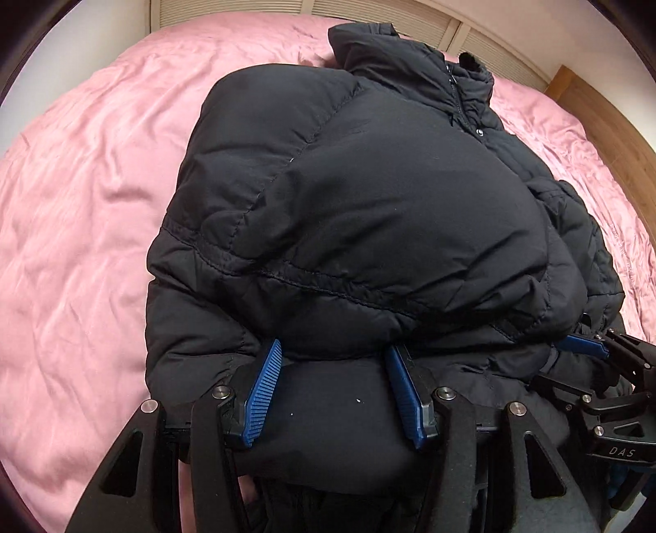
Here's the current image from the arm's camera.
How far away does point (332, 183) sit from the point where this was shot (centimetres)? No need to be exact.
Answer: 8
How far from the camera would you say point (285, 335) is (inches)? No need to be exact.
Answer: 4
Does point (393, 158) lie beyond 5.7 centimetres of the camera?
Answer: Yes.
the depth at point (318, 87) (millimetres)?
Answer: 97
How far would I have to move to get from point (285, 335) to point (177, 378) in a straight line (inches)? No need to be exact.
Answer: 2
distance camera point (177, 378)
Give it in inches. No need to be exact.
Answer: 3
